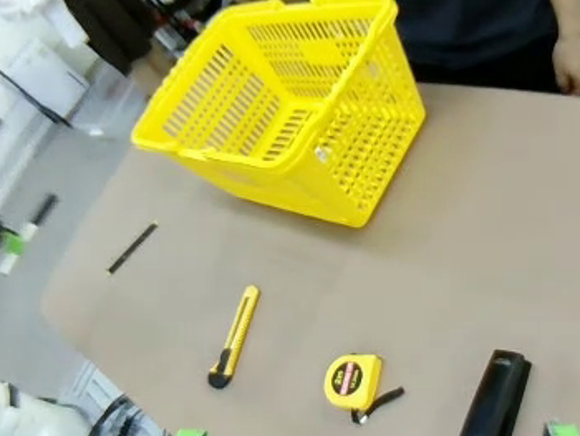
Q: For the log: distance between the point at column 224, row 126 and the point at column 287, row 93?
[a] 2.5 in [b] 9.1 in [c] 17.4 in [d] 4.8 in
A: d
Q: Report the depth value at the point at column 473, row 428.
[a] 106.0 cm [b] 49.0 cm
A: b
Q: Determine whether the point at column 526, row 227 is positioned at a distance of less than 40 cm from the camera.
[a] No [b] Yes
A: a
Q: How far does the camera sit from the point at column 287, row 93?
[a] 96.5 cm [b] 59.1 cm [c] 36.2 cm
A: a
